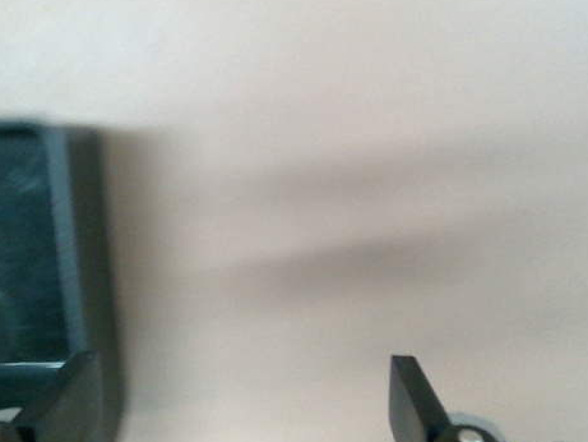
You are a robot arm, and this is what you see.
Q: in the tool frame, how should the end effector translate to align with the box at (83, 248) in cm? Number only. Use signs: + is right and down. [-10.1, -1.2]
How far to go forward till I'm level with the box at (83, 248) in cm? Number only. 11.7
